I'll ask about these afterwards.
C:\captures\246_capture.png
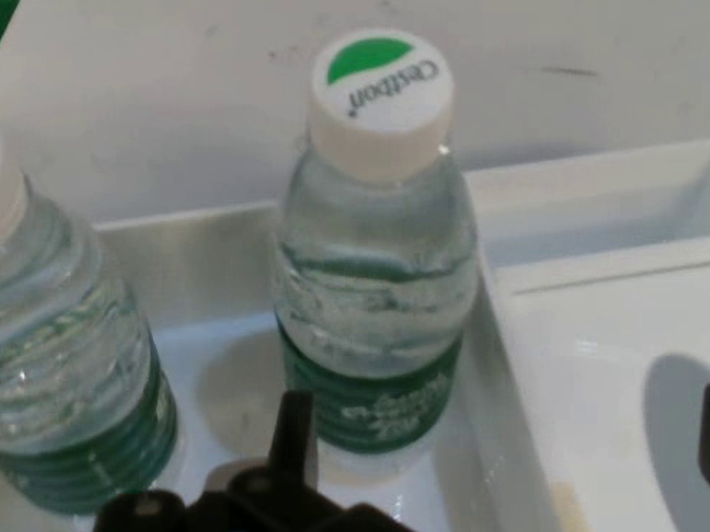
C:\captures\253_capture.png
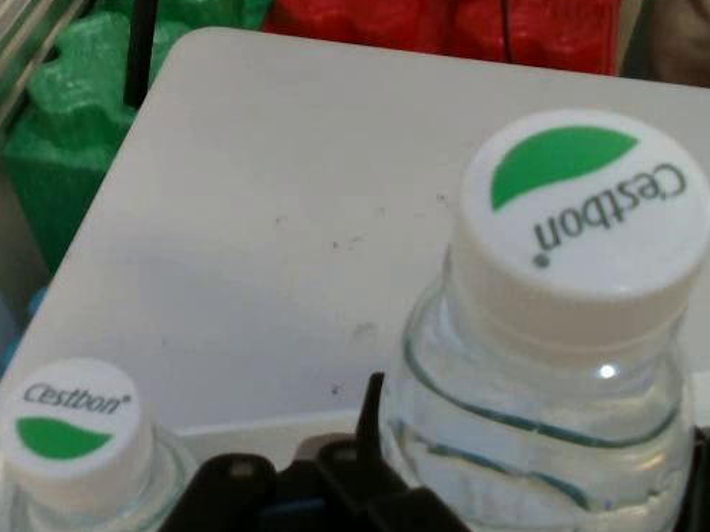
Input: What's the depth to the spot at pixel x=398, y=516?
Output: ~11.1 centimetres
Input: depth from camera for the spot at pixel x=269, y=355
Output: ~42.9 centimetres
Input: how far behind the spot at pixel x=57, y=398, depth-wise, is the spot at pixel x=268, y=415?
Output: ~21.5 centimetres
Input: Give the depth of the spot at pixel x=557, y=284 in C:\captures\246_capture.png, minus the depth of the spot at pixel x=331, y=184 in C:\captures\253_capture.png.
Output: -21.2 centimetres
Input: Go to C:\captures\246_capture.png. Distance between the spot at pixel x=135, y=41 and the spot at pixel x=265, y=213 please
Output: ~19.8 centimetres
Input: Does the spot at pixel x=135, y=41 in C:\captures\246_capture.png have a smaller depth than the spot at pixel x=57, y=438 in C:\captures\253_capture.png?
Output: no
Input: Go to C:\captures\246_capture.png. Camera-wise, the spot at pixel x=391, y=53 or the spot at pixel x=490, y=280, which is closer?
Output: the spot at pixel x=391, y=53
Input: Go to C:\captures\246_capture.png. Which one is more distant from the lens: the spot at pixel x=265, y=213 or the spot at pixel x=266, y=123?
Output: the spot at pixel x=266, y=123
